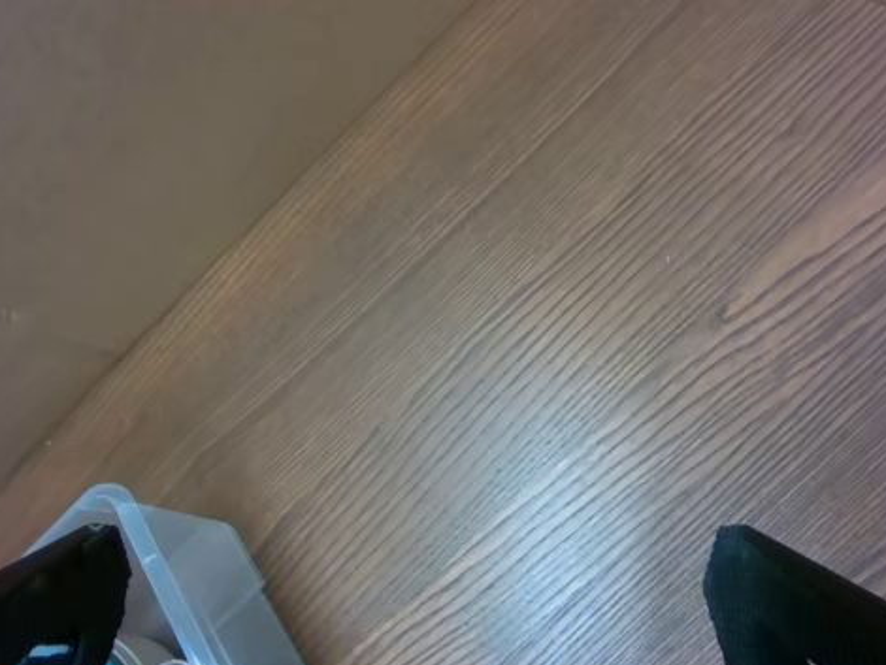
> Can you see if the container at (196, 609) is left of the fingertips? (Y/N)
Y
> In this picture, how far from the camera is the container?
38 cm
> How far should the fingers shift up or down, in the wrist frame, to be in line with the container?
24 cm down
